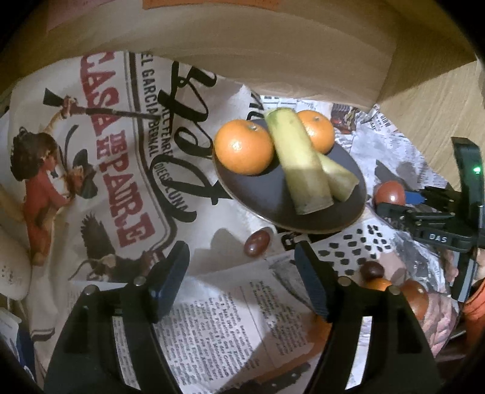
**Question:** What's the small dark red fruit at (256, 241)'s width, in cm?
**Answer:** about 1.8 centimetres

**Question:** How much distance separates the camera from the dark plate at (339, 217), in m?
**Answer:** about 0.172 metres

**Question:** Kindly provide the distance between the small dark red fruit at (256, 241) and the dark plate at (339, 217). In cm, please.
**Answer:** about 9.2 centimetres

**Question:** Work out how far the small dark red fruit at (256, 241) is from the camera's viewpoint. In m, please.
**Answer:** about 0.149 metres

